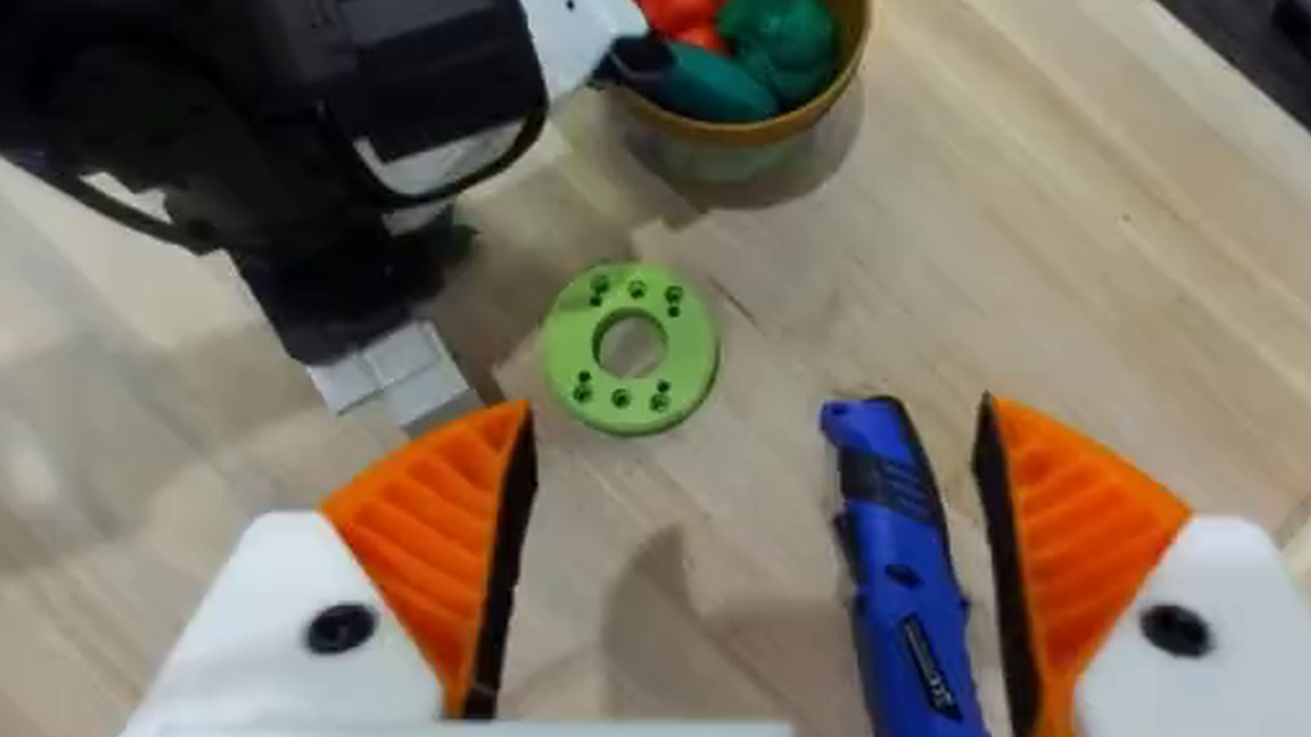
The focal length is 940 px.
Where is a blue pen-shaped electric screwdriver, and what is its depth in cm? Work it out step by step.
Location: (913, 601)
Opposite edges: (853, 622), (970, 603)
Size in the image = sqrt((970 - 853)^2 + (622 - 603)^2) = 119 px
Physical size ≈ 5.8 cm
Distance = focal length * physical size / size in the image = 940 * 5.8 / 119 = 45.8 cm
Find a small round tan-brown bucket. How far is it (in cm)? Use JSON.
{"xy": [789, 124], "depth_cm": 43.2}
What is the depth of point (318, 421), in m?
0.479
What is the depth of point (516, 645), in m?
0.463
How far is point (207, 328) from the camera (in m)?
0.485
